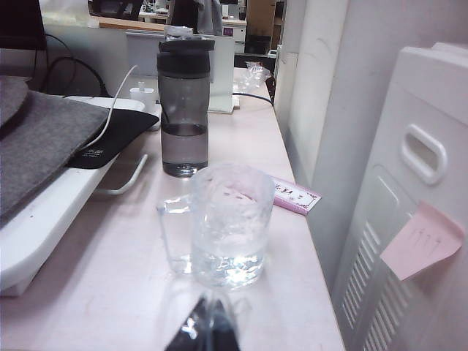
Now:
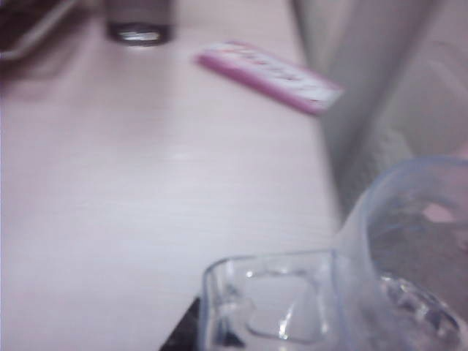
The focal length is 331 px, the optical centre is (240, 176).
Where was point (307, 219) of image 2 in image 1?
[300, 279]
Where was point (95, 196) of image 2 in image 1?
[173, 270]
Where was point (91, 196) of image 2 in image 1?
[171, 270]
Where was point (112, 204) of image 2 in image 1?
[183, 274]
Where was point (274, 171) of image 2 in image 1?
[278, 251]
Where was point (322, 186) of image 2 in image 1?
[309, 259]
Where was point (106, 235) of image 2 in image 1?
[182, 291]
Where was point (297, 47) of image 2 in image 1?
[291, 169]
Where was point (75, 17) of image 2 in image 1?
[143, 161]
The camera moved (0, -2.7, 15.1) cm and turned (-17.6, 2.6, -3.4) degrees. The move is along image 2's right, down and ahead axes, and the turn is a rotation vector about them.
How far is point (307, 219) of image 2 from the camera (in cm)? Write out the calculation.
Same point in image 1: (300, 279)
Lens distortion: small
Without the rotation = (300, 279) rotated by (17.6, -2.6, 3.4) degrees = (279, 177)
Disparity in y = 177 − 219 = -42 px
Pixels from centre = 177 − 176 = 1 px
Depth = (focal length × move down − pixels from centre × move ahead) / disparity = (331 × (-2.7) − 1 × 15.1) / (-42) = (-893.7 − 15.1) / (-42) = -908.8 / (-42) = 21.6 cm
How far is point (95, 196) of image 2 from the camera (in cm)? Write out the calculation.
Same point in image 1: (173, 270)
Lens distortion: small
Without the rotation = (173, 270) rotated by (17.6, -2.6, 3.4) degrees = (157, 162)
Disparity in x = 157 − 95 = 62 px
Pixels from centre = 157 − 240 = -83 px
Depth = (focal length × move right − pixels from centre × move ahead) / disparity = (331 × 0 − (-83) × 15.1) / 62 = (0 − (-1253.3)) / 62 = 1253.3 / 62 = 20.2 cm
